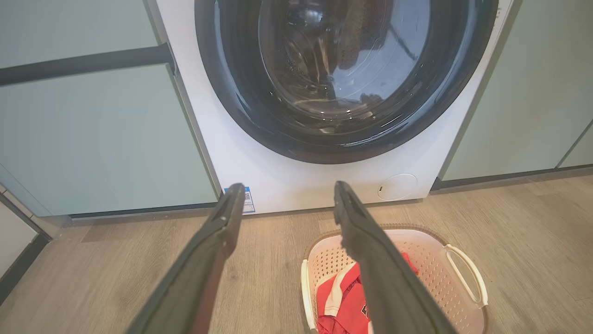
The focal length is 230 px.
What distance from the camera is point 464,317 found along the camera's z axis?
383 millimetres

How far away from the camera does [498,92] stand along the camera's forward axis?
1.640 feet

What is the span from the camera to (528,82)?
491mm

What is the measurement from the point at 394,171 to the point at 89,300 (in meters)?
0.850

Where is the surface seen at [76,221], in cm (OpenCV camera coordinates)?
(-74.9, 21.2, 74.4)

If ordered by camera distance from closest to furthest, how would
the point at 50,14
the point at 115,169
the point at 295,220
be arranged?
1. the point at 50,14
2. the point at 115,169
3. the point at 295,220

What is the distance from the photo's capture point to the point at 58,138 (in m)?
0.478

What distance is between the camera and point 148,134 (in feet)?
1.609

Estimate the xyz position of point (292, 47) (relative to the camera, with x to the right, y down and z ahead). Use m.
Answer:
(-0.007, -0.208, 0.418)

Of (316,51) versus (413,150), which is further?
(413,150)

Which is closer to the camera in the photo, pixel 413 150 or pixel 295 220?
pixel 413 150

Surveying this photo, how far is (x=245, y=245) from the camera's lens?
2.092 feet

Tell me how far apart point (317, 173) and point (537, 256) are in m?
0.615

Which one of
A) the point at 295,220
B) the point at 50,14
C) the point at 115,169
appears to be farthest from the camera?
the point at 295,220

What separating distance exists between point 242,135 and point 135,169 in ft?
0.962

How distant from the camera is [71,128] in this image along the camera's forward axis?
46.4cm

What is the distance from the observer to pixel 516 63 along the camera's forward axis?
459 millimetres

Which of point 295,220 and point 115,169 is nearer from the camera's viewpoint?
point 115,169

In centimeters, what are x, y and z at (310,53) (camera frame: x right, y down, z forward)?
(2.7, -20.2, 42.8)

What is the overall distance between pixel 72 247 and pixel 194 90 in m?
0.684

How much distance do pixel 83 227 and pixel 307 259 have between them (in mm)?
785

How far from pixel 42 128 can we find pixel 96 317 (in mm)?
451

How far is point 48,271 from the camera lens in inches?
24.06
